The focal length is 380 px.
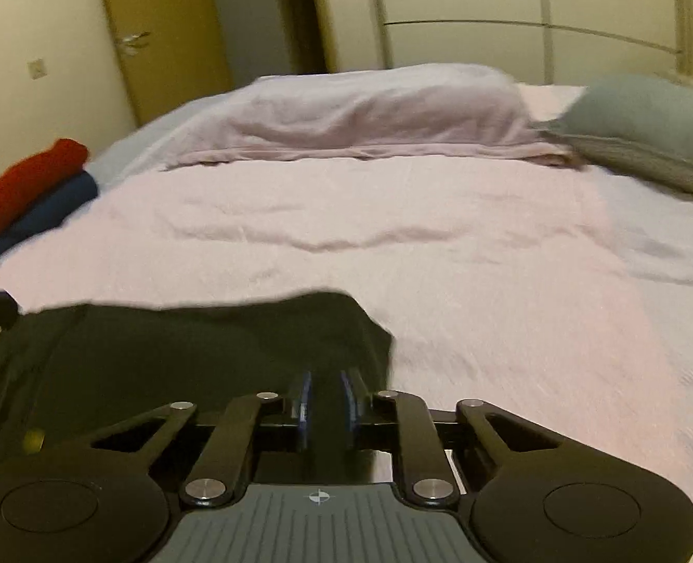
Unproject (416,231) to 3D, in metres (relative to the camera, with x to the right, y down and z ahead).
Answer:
(0.070, -0.050, 0.383)

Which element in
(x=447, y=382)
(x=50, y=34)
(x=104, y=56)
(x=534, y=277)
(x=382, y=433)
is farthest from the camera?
(x=104, y=56)

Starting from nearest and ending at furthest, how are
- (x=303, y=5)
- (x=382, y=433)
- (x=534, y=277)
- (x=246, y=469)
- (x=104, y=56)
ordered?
(x=246, y=469) → (x=382, y=433) → (x=534, y=277) → (x=104, y=56) → (x=303, y=5)

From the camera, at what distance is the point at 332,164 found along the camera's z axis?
0.54m

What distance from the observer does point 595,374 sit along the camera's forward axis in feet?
0.69

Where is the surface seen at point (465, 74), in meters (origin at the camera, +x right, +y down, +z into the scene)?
(0.205, -0.346, 0.564)

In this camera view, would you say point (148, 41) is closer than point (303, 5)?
Yes

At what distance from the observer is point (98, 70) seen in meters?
1.28

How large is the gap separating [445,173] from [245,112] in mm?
400

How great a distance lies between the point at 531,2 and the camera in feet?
4.36

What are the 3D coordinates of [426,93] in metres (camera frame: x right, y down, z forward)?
(0.134, -0.303, 0.568)

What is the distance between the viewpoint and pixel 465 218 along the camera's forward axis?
1.283ft

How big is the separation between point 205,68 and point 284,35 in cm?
83.2

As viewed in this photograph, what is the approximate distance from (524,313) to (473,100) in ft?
1.40

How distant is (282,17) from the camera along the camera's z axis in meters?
2.15

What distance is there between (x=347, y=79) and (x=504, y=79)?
28.1cm

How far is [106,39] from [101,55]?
8.8 cm

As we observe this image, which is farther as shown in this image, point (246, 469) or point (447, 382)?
point (447, 382)

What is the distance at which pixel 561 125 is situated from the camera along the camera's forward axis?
1.643ft

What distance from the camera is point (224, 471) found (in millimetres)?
60

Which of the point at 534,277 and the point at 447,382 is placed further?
the point at 534,277

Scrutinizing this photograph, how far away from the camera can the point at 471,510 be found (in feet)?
0.17

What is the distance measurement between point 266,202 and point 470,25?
1.71 meters
